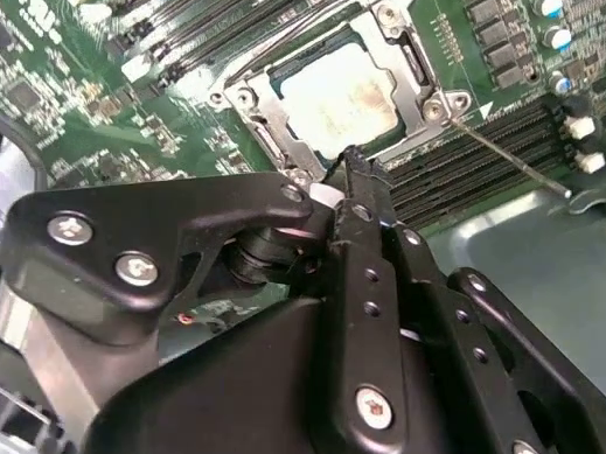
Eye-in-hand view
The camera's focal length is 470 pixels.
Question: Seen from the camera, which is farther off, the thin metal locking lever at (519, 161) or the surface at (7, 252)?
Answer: thin metal locking lever at (519, 161)

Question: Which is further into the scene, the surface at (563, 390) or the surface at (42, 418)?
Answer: surface at (42, 418)

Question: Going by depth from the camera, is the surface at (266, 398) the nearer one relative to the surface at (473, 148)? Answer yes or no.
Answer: yes

